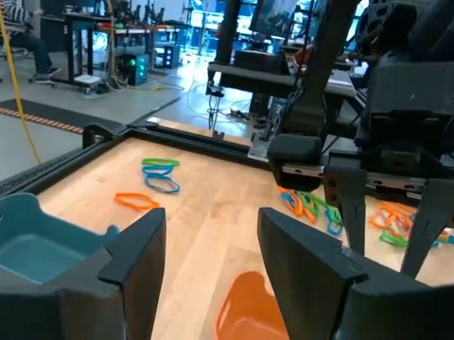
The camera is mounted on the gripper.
> If the image centre were the origin and the x-axis pointed right, would the dark teal basket near <18, 246>'s x value be positive or negative?
Options: negative | positive
negative
> For the dark teal basket near <18, 246> to come late in a sideways sweep across the picture, which side should the sweep start on, right or left?
Options: right | left
right
